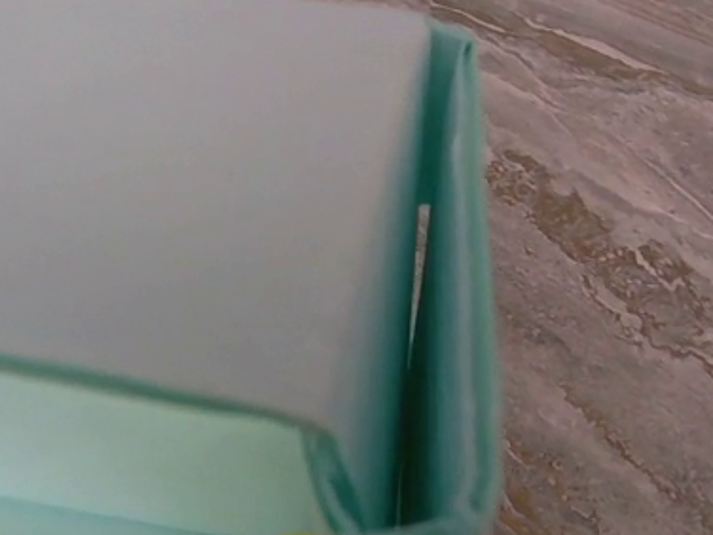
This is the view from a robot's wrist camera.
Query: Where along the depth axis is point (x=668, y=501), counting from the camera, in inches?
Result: 10.5 in, roughly.
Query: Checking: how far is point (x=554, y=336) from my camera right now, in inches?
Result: It's 11.2 in away.
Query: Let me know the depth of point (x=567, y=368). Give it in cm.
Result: Close to 28.0 cm.
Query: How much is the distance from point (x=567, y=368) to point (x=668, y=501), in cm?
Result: Roughly 5.9 cm in a straight line.
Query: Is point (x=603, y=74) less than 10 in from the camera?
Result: No.
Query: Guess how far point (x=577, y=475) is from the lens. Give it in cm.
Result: 26.4 cm from the camera.
